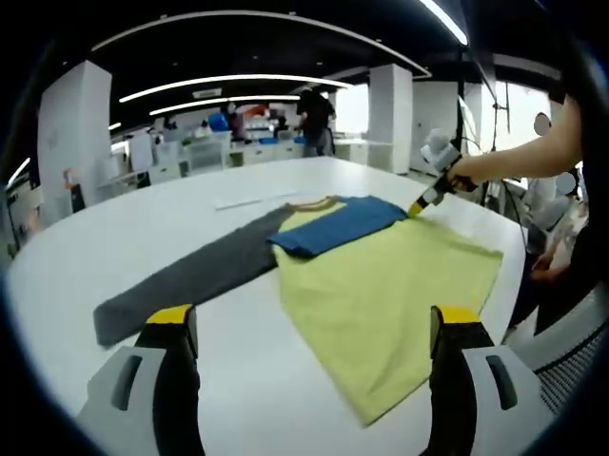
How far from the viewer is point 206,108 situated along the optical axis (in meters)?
5.184

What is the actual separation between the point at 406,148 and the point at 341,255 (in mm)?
4824

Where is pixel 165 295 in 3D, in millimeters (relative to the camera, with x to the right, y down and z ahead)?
(-196, 96, 202)

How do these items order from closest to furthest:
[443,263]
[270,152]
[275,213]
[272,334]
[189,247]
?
1. [272,334]
2. [443,263]
3. [189,247]
4. [275,213]
5. [270,152]

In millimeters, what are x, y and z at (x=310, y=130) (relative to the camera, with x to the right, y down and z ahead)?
(-32, -1160, 2347)

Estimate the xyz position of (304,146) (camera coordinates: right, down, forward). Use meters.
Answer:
(-0.107, -0.994, 2.496)

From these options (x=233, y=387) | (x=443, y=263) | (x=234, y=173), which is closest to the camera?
(x=233, y=387)

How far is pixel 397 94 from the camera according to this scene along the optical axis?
11.558 ft

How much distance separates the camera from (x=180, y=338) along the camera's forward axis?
0.065m

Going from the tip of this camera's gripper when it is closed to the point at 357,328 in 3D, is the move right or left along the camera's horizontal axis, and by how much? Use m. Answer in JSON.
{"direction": "right", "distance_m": 0.047}

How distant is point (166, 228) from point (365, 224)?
1.437ft

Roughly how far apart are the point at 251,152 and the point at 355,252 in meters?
2.266

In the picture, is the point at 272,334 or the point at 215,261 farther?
the point at 215,261

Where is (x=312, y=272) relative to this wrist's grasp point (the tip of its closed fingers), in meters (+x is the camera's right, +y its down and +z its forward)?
(0.002, 0.014, 0.138)

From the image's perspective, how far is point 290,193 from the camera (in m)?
0.575

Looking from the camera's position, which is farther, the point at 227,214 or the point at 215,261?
the point at 227,214

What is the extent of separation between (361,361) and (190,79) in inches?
216.17

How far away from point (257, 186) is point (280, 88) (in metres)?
6.547

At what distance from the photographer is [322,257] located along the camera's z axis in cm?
29.2

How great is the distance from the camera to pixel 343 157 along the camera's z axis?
2981mm

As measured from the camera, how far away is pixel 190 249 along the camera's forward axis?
1.009 ft

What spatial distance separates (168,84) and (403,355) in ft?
18.517

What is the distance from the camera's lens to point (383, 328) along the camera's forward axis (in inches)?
7.08

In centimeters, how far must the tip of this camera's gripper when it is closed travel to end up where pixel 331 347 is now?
7.9

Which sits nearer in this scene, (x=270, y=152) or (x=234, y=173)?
(x=234, y=173)

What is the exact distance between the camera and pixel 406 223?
1.284 ft

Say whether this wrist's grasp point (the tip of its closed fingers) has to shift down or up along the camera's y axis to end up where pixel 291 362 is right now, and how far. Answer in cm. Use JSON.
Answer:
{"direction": "down", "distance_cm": 7.4}
